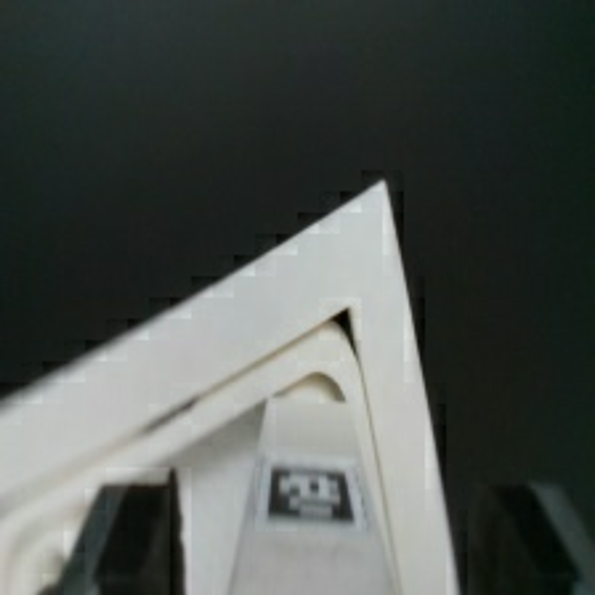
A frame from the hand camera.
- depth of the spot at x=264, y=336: 15.8cm
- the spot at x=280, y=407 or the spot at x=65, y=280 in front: The spot at x=280, y=407
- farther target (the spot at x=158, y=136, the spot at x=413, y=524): The spot at x=158, y=136
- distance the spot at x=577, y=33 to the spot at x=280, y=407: 15.3cm
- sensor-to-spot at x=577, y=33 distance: 17.7cm
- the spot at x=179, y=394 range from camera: 15.8cm
